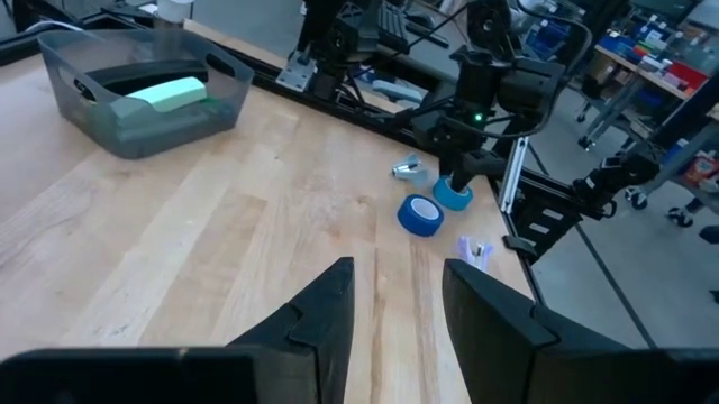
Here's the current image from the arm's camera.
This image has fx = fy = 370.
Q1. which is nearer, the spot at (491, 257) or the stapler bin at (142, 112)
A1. stapler bin at (142, 112)

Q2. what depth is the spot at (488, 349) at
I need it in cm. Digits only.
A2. 7.6

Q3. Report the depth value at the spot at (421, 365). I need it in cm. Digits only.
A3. 34.5

